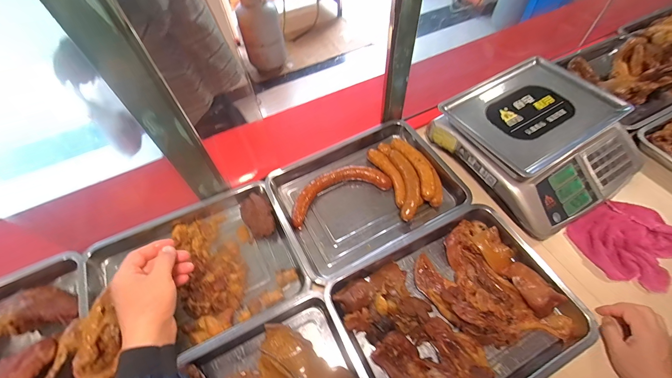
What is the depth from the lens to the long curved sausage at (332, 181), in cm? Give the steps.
Edge pixels: (291, 220), (389, 178)
Actual size across the view ≈ 24.1 cm
Apparent size = √((389 - 291)² + (220 - 178)²) = 107 px
Focal length ≈ 290 px
Distance = focal length · actual size / apparent size = 290 · 24.1 / 107 = 65.3 cm
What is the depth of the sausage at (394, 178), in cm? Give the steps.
Edge pixels: (368, 149), (403, 205)
Actual size across the view ≈ 15.1 cm
Apparent size = √((403 - 368)² + (205 - 149)²) = 66 px
Distance = focal length · actual size / apparent size = 290 · 15.1 / 66 = 66.3 cm
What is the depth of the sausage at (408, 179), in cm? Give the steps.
Edge pixels: (384, 143), (410, 220)
Actual size across the view ≈ 18.1 cm
Apparent size = √((410 - 384)² + (220 - 143)²) = 81 px
Distance = focal length · actual size / apparent size = 290 · 18.1 / 81 = 64.8 cm
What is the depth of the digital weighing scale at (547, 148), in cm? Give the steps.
Edge pixels: (486, 79), (612, 198)
Actual size across the view ≈ 39.2 cm
Apparent size = √((612 - 486)² + (198 - 79)²) = 173 px
Distance = focal length · actual size / apparent size = 290 · 39.2 / 173 = 65.7 cm
